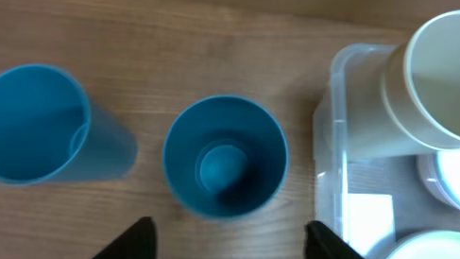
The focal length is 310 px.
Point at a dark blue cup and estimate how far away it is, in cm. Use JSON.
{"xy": [42, 136], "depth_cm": 30.2}
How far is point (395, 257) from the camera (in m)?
0.337
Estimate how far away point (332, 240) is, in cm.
7.7
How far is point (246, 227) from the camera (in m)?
0.369
